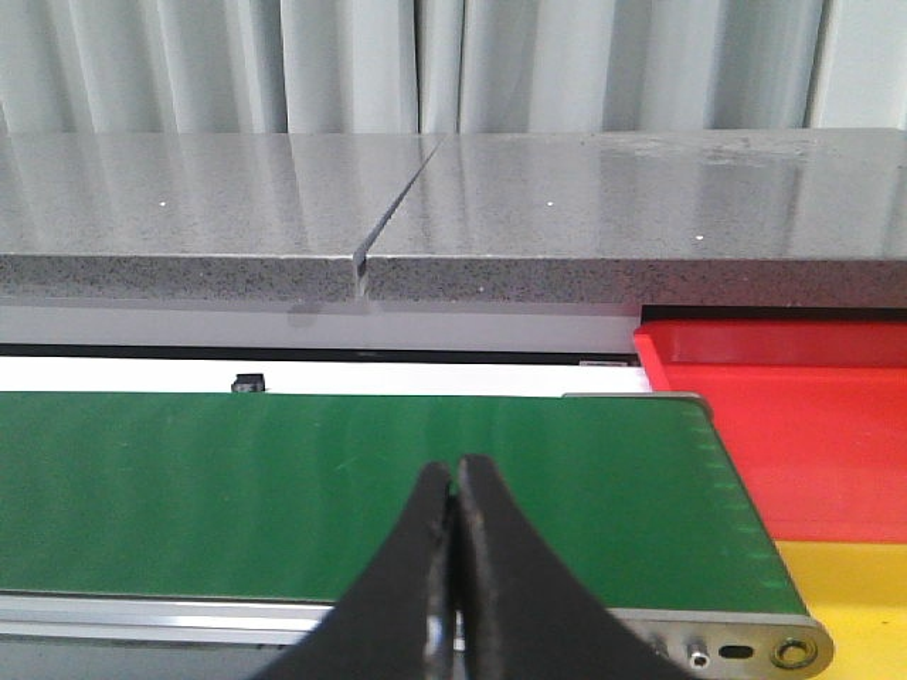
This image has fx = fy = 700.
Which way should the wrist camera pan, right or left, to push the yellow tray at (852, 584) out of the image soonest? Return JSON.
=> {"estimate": "left"}
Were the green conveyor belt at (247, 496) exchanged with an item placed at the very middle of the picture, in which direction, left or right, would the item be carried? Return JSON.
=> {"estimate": "left"}
